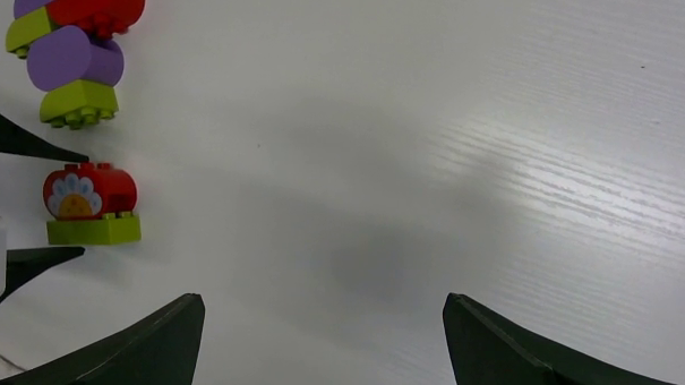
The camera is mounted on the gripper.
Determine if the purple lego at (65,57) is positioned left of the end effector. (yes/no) Yes.
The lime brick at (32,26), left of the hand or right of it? Left.
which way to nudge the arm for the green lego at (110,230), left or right Left.
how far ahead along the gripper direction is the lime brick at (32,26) 9.8 in.
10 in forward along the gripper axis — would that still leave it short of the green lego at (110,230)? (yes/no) No.
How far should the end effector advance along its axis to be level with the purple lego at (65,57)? 8.9 in.
